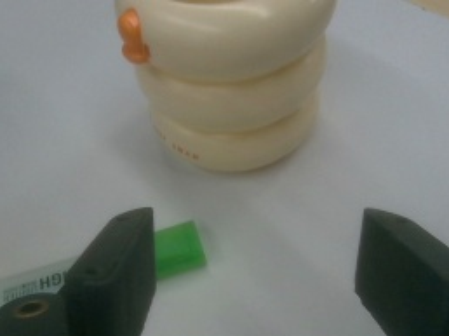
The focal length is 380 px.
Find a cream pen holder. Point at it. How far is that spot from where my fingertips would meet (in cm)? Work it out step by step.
Where the fingertips would meet: pixel (252, 230), depth ≈ 11.2 cm
Cream pen holder: pixel (227, 56), depth ≈ 15.4 cm
Forward = object depth - fingertip depth = 15.4 - 11.2 = 4.2 cm
Right of the fingertips ≈ -0.7 cm
Down from the fingertips ≈ -6.9 cm
Distance = √(forward² + right² + down²) = √(4.2² + (-0.7)² + (-6.9)²) = 8.1 cm
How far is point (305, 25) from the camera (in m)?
0.15
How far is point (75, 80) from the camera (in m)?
0.28
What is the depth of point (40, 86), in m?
0.28
